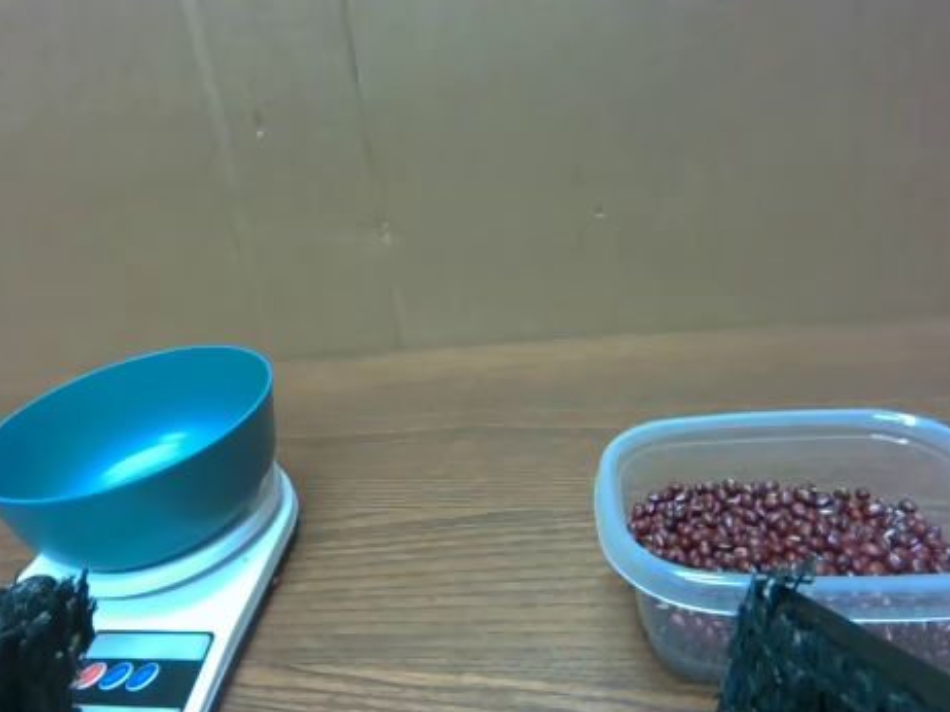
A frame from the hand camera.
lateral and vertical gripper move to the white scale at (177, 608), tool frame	left 12.3 centimetres / down 18.2 centimetres
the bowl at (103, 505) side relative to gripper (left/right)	left
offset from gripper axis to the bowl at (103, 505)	left 14.6 centimetres / down 11.4 centimetres
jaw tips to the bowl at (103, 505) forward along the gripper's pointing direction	18.0 centimetres
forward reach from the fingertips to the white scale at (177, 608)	18.6 centimetres
